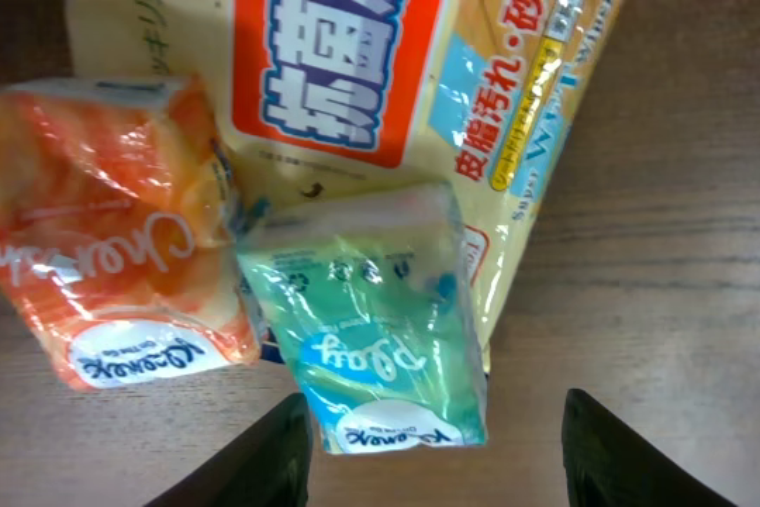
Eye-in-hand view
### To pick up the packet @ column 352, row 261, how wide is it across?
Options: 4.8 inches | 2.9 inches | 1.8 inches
1.8 inches

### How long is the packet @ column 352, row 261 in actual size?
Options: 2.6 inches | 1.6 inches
2.6 inches

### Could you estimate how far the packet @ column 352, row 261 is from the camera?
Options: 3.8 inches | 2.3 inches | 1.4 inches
3.8 inches

